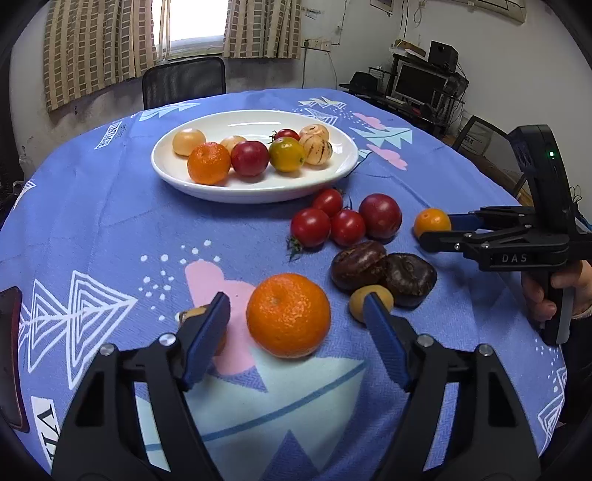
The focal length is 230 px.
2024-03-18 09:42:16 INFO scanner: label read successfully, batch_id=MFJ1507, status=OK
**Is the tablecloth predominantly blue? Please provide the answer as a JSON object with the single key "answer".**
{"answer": "yes"}

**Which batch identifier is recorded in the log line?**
MFJ1507

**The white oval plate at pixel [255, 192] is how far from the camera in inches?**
6.6 inches

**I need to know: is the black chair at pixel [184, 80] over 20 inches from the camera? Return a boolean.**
True

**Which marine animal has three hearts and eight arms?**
The octopus

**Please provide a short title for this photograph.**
Robotic Gripper Facing Assorted Fruit

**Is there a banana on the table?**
No, there is not.

